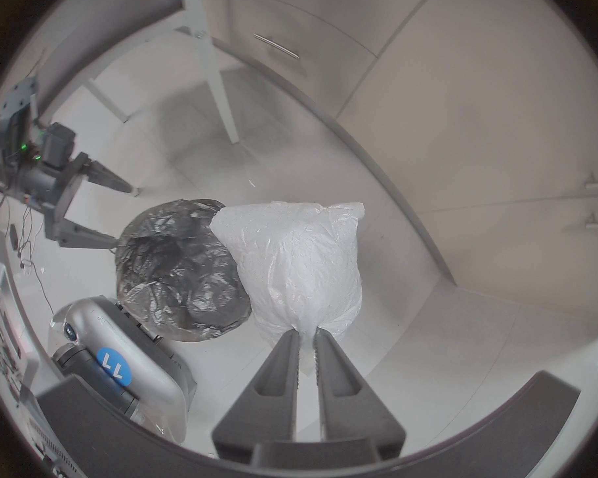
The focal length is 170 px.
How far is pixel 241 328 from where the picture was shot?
0.49 metres

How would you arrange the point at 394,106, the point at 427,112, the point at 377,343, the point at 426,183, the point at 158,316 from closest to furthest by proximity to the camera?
the point at 158,316 → the point at 427,112 → the point at 394,106 → the point at 426,183 → the point at 377,343

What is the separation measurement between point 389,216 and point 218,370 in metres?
0.84

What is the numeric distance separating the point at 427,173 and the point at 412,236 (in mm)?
336

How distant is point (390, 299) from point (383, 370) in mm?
328

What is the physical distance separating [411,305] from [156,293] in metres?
0.85

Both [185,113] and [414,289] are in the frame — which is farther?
[414,289]

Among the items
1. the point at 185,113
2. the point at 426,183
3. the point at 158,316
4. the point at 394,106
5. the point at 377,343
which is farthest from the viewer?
the point at 377,343

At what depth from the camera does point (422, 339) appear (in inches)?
21.33

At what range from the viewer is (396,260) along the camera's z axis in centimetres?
59.6

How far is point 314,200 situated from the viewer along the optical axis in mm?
529

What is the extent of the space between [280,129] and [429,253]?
78.6cm

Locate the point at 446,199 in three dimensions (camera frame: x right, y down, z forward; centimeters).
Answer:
(38.9, -10.6, 35.3)

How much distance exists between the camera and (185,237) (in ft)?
0.78

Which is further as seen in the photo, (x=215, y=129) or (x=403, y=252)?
(x=403, y=252)

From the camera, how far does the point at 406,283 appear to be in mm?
610

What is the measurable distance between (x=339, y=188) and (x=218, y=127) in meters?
0.45

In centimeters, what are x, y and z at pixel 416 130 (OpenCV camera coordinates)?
(25.6, -23.9, 28.7)

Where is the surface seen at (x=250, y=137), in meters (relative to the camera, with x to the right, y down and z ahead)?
(-0.155, -0.324, 0.486)

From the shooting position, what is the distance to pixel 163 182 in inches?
17.16

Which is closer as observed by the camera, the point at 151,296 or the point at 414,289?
the point at 151,296

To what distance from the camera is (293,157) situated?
0.51 metres

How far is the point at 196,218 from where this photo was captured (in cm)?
23.0
